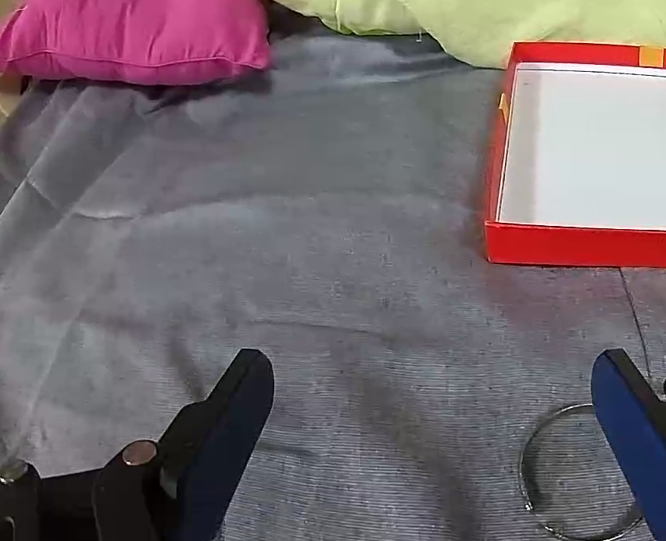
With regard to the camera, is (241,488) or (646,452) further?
(241,488)

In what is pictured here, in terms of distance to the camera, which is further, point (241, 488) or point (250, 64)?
point (250, 64)

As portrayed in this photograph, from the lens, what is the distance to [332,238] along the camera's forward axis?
0.310 m

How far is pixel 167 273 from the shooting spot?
32.9cm

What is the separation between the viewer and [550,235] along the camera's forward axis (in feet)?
0.763

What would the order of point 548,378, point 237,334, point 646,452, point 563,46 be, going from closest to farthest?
point 646,452 < point 548,378 < point 237,334 < point 563,46

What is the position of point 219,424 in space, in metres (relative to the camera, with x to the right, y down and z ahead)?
(-0.023, 0.030, 0.088)

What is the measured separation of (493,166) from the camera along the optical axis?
0.283 metres

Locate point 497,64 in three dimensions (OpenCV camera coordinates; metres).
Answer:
(0.159, -0.206, 0.427)

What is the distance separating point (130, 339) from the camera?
29.3 centimetres

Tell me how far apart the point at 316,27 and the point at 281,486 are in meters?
0.491

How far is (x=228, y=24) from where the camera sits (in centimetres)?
47.1

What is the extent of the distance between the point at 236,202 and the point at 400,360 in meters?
0.196

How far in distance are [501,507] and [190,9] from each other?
54.3 cm

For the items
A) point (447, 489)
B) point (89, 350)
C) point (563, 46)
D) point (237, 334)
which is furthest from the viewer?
point (563, 46)

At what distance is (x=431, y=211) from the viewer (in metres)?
0.305

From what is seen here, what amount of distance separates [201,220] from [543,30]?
357 mm

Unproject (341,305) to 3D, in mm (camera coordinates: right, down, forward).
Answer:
(4, 19, 266)

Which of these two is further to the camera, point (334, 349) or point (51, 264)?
point (51, 264)

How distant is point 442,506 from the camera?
0.176 m

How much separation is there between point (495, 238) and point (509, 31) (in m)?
0.273

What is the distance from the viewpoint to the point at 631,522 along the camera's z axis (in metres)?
0.145

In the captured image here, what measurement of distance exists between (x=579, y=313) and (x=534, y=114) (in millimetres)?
205
